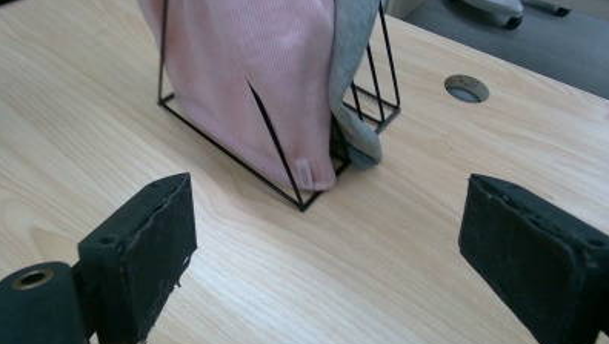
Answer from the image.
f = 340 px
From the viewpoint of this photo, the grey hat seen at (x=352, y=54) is 7.6in away.
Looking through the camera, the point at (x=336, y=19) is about 7.6in away.
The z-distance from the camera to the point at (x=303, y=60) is 7.7in.
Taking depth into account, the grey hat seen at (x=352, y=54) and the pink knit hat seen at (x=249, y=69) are 2.4in apart.
